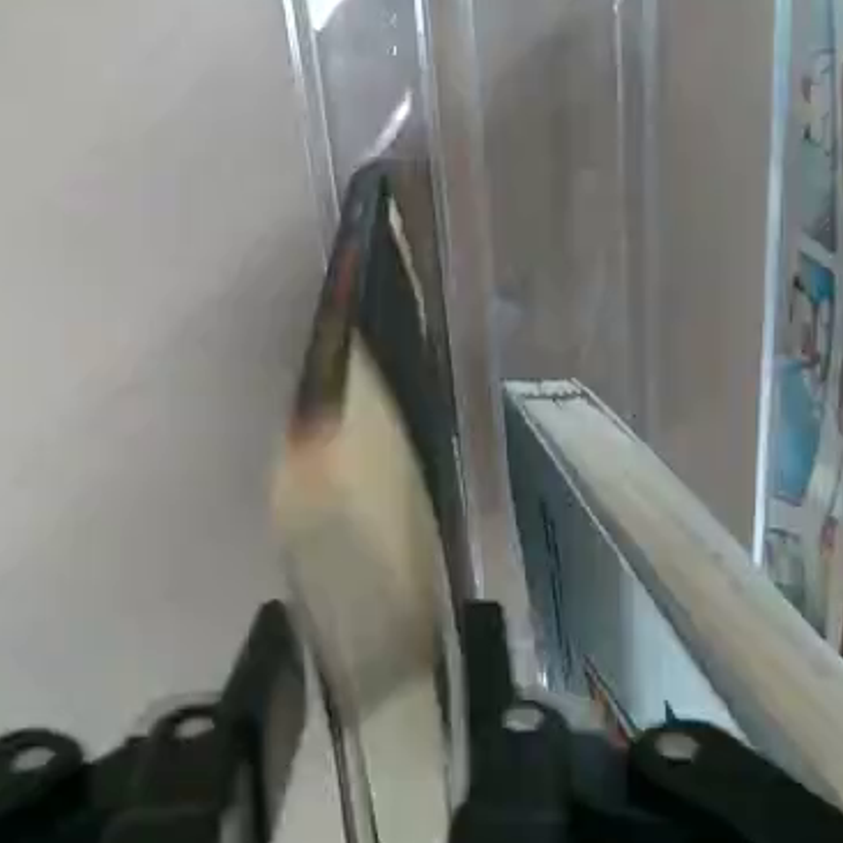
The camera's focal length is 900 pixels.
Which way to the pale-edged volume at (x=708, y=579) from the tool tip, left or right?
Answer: Right.
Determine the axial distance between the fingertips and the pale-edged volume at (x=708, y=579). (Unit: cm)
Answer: 1.3 cm.
